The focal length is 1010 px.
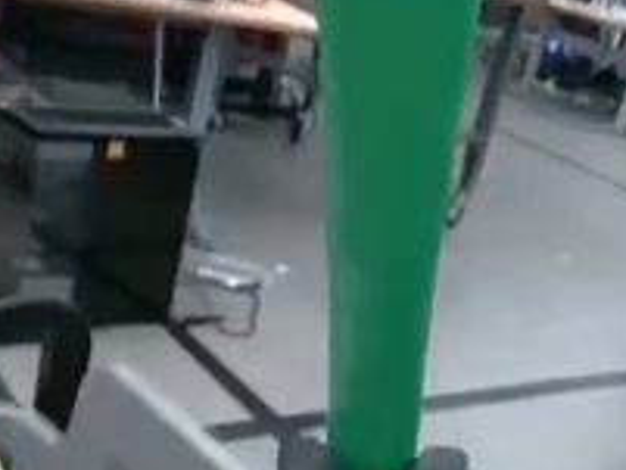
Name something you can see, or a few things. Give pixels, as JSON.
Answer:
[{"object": "utensil", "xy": [406, 104]}]

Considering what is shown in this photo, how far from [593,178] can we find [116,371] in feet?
16.787

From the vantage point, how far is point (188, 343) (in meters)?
2.582

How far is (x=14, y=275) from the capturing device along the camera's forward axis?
2.409 meters

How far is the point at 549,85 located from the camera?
21.073 ft

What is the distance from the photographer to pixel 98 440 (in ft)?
0.754

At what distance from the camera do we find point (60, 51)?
3363mm

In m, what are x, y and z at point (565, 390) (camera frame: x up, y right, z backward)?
(-0.447, 0.711, -2.849)

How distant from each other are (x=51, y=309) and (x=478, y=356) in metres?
2.411

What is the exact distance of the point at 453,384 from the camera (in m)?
2.703

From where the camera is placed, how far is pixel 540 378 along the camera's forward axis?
2.865m

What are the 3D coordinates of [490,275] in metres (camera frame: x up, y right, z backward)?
(-0.149, 0.615, -3.543)

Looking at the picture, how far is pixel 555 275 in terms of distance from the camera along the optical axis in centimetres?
369.3

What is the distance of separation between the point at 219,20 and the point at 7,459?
2.761 meters
